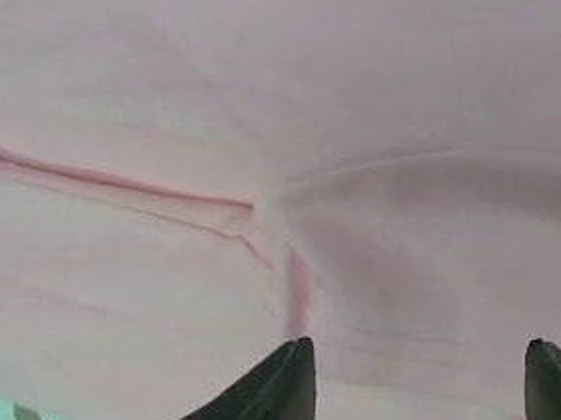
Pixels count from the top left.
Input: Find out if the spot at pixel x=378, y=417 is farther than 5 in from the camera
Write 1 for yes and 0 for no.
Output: 1
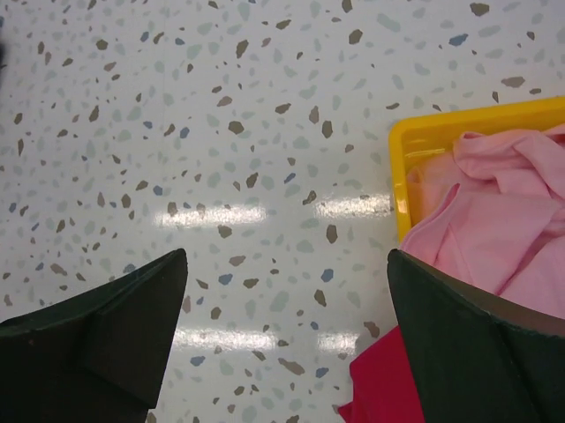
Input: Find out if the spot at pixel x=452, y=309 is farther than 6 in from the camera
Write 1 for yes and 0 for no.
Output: 0
